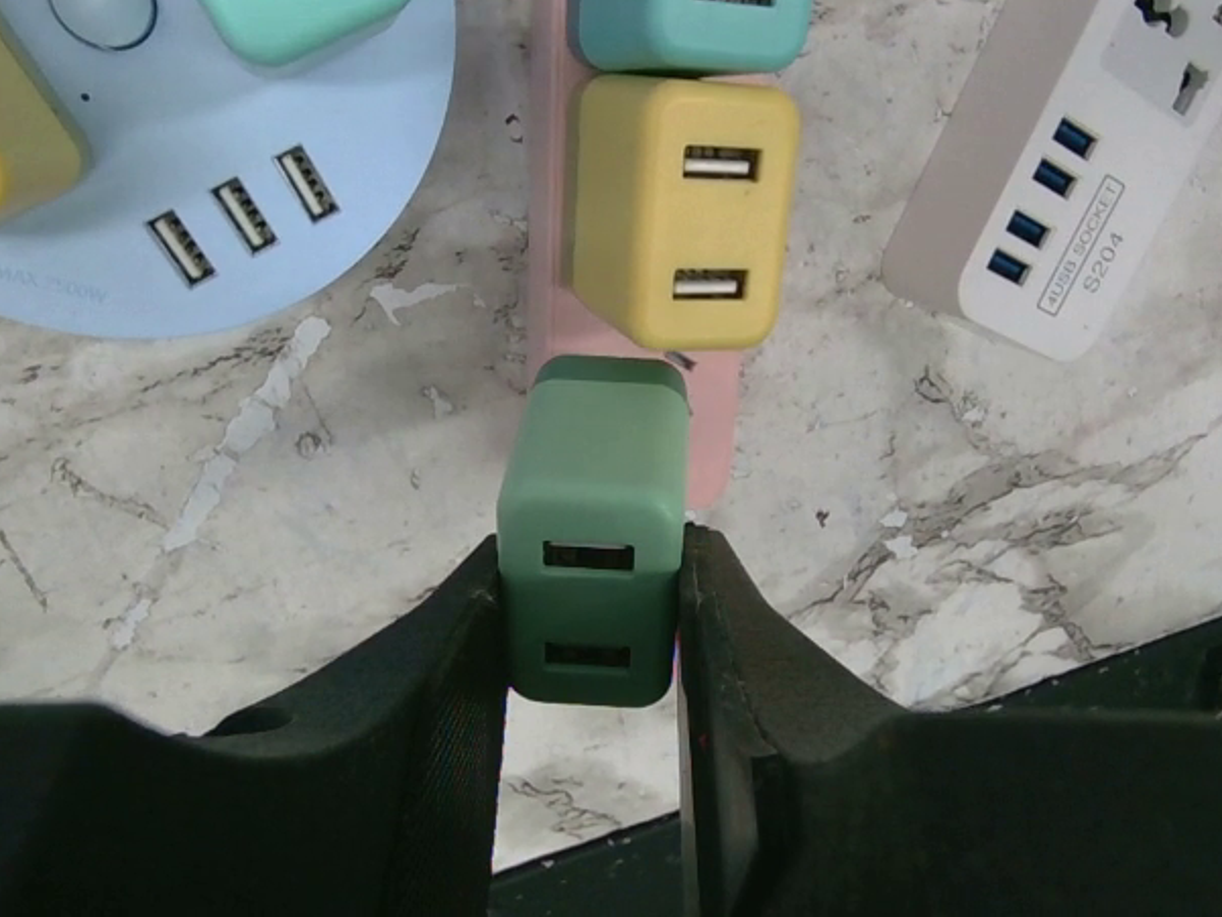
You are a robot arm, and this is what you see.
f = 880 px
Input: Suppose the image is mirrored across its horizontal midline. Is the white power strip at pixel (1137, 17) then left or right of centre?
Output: right
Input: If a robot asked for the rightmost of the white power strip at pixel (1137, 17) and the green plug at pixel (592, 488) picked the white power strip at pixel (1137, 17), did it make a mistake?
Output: no
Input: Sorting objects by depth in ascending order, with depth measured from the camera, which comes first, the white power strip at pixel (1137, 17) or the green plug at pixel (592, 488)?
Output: the green plug
